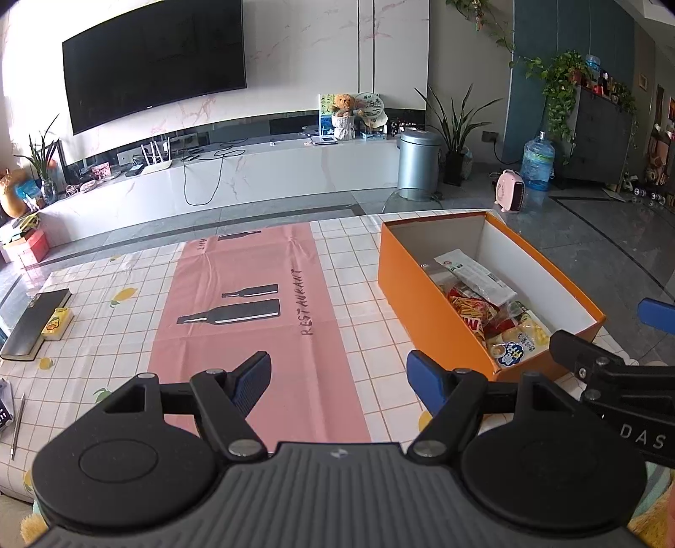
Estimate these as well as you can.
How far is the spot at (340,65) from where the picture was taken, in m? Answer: 1.626 m
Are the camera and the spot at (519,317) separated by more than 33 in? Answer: Nope
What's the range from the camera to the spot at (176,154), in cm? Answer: 169.5 cm
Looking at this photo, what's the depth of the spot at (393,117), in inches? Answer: 75.9 in
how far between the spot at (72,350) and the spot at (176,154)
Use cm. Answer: 168.8 cm
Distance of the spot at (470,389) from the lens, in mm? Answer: 85 mm
